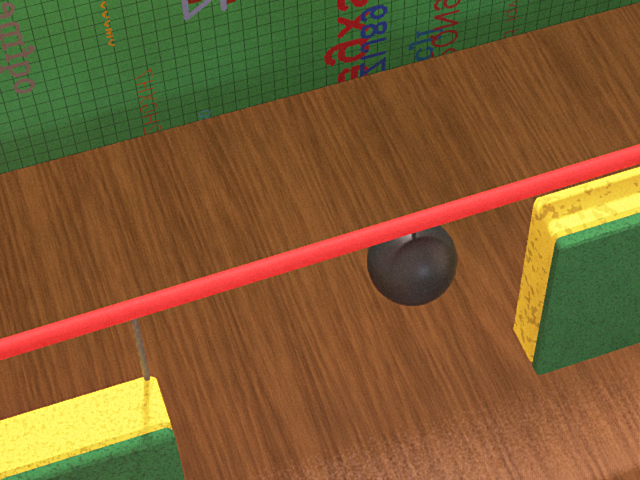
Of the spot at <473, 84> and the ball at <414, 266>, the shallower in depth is the ball at <414, 266>.
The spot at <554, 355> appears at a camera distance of 61.0 cm.
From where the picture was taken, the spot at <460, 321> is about 73.4 cm away.
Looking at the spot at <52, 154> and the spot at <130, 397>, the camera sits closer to the spot at <130, 397>.
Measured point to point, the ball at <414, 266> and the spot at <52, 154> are 39.1 cm apart.
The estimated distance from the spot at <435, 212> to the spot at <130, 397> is 13.7 cm.
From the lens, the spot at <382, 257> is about 54.7 cm away.
